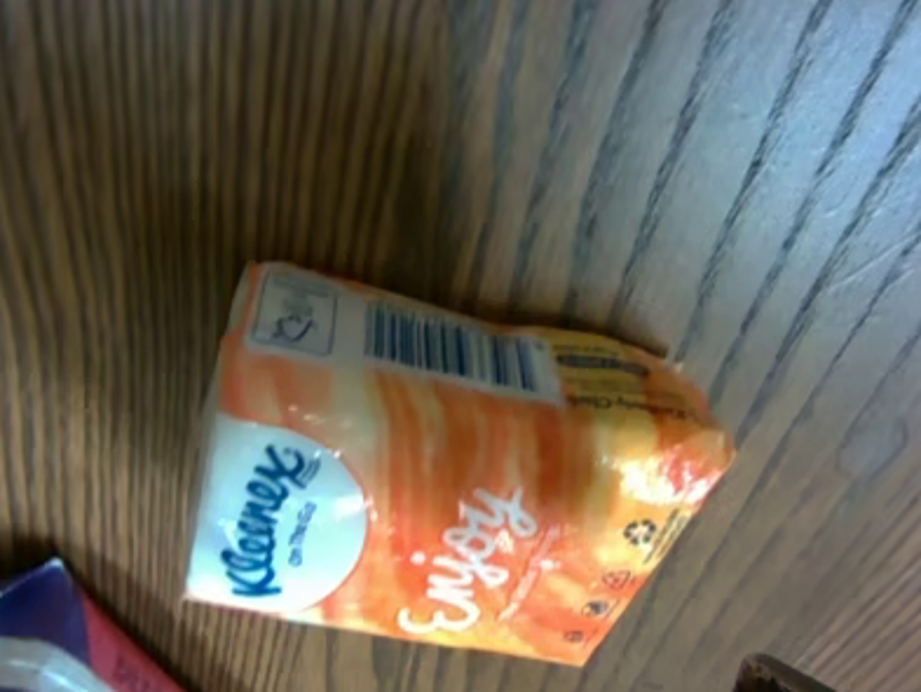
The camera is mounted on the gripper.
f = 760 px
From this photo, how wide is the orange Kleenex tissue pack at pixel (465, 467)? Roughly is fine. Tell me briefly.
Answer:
In reality, the orange Kleenex tissue pack at pixel (465, 467) is 7 cm wide.
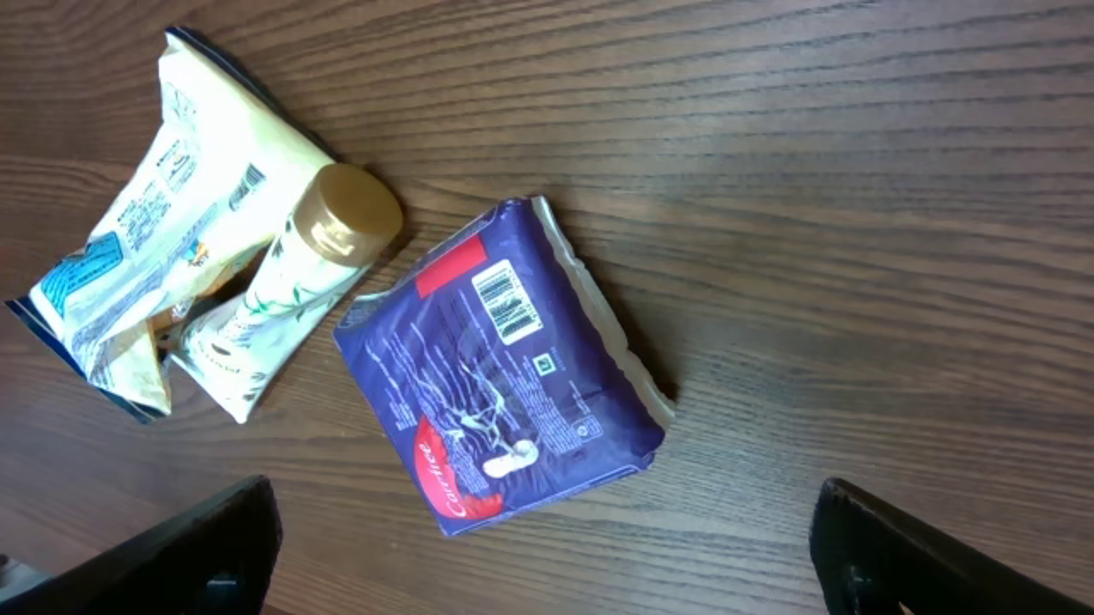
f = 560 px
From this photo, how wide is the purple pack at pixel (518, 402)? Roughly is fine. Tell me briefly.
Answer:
In reality, the purple pack at pixel (518, 402) is 13 cm wide.
